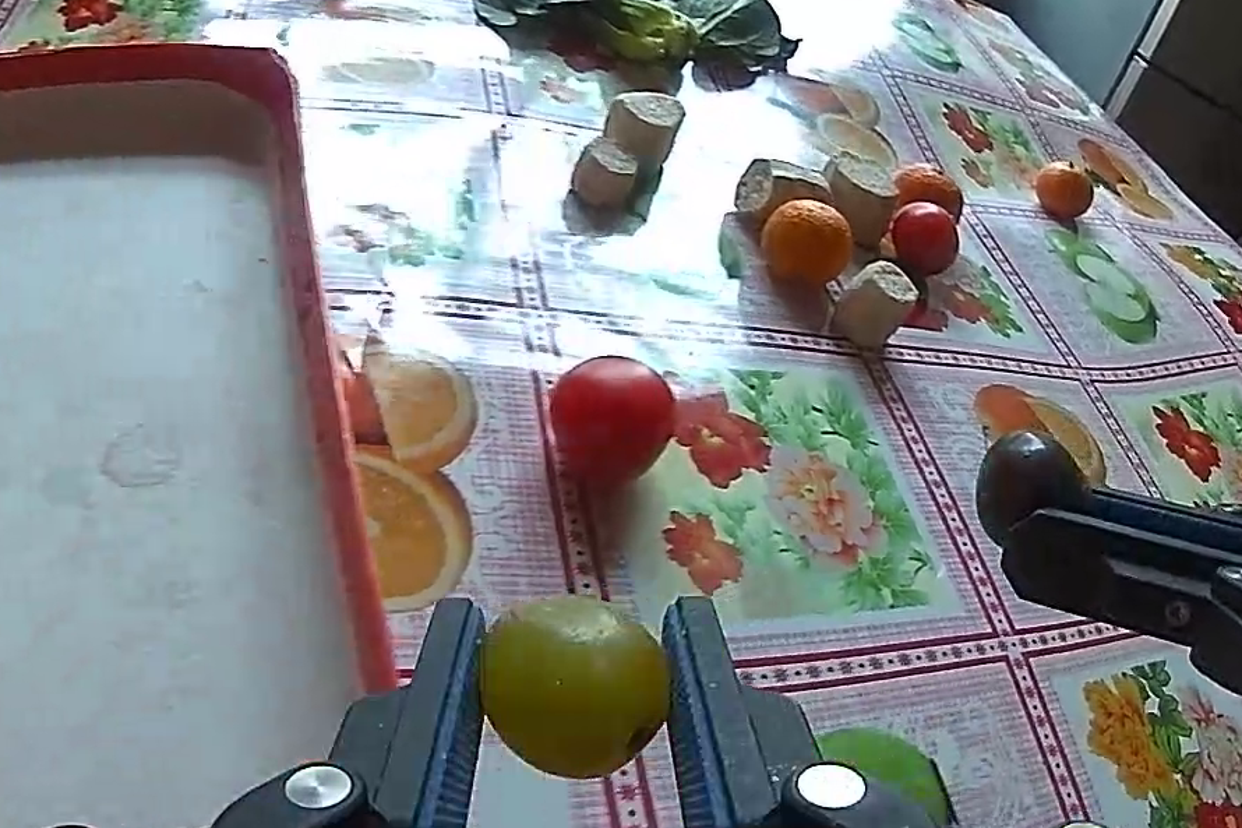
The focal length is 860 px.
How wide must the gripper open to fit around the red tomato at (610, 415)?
3.1cm
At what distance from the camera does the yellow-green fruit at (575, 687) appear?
10.6cm
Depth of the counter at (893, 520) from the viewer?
24.2cm
